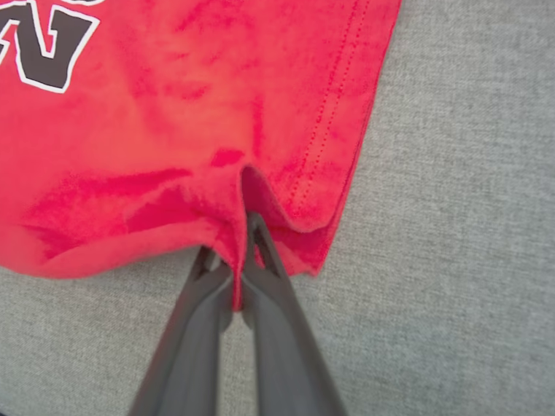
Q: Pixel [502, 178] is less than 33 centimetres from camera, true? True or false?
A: True.
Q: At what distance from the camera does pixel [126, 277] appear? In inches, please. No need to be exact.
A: 6 inches.
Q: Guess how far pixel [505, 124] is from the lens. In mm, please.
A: 138 millimetres.
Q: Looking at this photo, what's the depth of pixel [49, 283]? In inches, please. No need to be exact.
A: 6 inches.
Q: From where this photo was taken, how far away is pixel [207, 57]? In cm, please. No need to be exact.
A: 15 centimetres.
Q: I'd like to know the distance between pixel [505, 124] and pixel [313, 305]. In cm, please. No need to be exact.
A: 9 centimetres.
